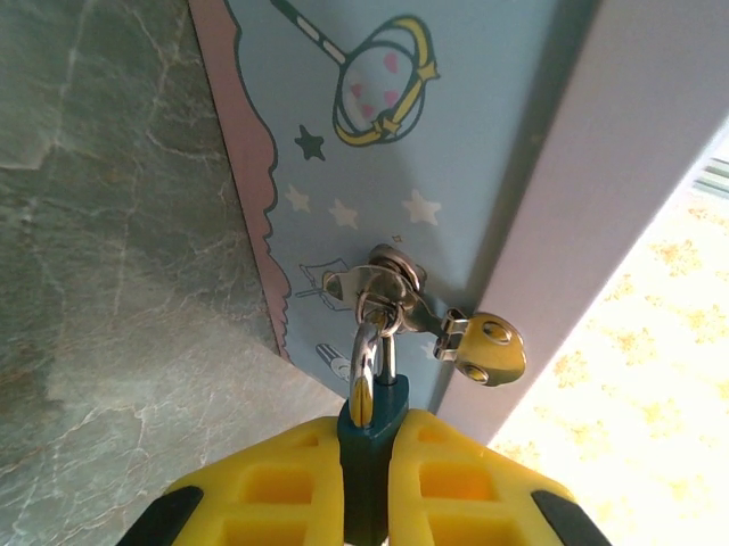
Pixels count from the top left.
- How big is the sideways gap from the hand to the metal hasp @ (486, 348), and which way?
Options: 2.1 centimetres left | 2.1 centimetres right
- 2.1 centimetres right
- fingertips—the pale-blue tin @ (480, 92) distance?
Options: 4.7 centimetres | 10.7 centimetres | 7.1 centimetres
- 7.1 centimetres
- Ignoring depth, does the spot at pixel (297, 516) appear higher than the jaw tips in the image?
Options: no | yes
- no
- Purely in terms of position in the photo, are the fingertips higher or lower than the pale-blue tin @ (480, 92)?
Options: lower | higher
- lower
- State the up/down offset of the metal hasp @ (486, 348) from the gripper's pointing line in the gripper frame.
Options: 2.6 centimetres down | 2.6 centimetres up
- 2.6 centimetres up
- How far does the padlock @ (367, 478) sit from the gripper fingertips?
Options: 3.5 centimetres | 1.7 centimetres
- 1.7 centimetres
